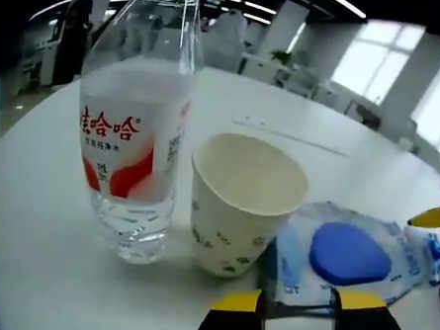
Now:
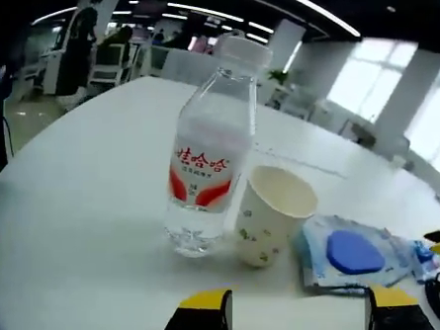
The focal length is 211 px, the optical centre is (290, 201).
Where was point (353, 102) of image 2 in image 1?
[358, 83]
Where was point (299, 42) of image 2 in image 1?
[302, 24]
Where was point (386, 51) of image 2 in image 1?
[392, 34]
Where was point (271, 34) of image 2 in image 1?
[273, 15]
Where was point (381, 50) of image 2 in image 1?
[387, 33]
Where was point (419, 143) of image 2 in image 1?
[426, 127]
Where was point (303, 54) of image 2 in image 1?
[306, 35]
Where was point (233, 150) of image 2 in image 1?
[149, 102]
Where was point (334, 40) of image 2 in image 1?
[339, 21]
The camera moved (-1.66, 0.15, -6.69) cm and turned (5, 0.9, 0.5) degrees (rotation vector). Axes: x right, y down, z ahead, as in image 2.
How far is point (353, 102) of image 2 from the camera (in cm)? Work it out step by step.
Match in image 1: (358, 83)
Lens distortion: too large to triangulate
Depth ≈ 337.7 cm
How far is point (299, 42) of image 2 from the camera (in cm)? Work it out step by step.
Match in image 1: (302, 24)
Lens distortion: too large to triangulate
Depth ≈ 440.1 cm
